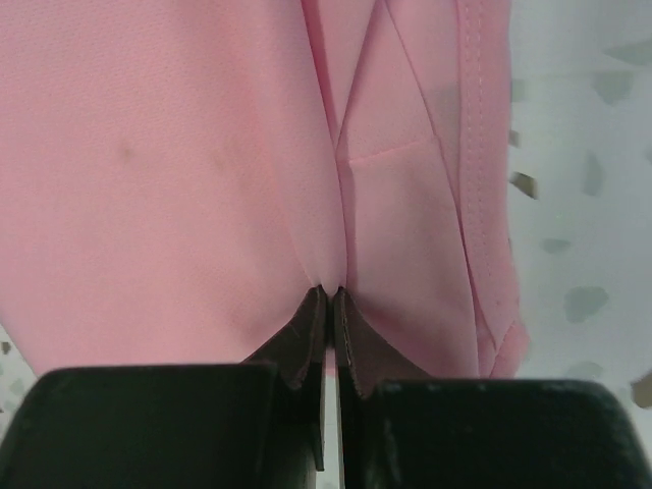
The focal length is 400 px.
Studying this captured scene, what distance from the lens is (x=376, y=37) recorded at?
11.8cm

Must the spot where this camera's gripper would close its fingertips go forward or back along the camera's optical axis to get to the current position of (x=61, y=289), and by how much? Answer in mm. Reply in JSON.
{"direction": "forward", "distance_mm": 19}

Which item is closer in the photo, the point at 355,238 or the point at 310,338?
the point at 310,338

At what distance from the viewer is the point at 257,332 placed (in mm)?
156

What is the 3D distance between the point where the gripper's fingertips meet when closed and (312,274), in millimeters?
12

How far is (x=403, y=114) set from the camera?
0.124 m

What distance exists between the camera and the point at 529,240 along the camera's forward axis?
0.428 ft

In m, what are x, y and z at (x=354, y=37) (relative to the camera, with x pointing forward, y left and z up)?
(0.117, -0.006, 0.063)

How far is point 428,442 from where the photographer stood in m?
0.030

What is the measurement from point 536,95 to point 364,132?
0.051m

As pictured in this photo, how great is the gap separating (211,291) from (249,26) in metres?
0.092

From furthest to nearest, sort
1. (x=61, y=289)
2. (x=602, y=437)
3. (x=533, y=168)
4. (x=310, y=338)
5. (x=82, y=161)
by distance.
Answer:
(x=61, y=289), (x=82, y=161), (x=533, y=168), (x=310, y=338), (x=602, y=437)

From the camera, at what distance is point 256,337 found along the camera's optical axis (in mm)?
157

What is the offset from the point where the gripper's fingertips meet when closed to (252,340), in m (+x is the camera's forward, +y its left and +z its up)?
(0.008, 0.031, -0.017)

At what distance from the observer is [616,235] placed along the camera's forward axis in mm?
124

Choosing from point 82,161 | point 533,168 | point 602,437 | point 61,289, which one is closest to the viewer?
point 602,437

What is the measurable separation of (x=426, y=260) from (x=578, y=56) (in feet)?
0.238

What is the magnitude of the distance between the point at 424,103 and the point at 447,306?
2.66 inches

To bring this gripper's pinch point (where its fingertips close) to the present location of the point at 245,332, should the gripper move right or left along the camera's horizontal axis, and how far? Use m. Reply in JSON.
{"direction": "left", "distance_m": 0.033}

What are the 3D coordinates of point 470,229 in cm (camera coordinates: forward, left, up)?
(13.0, -4.4, 0.7)

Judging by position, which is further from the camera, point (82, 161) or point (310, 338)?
point (82, 161)

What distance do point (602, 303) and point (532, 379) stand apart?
0.123 metres

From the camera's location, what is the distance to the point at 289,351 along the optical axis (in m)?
0.087

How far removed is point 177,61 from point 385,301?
10.6 centimetres

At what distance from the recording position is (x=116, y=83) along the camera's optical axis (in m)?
0.134

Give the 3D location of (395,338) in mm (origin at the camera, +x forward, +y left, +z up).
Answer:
(149, -23, -33)

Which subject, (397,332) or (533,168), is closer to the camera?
(533,168)
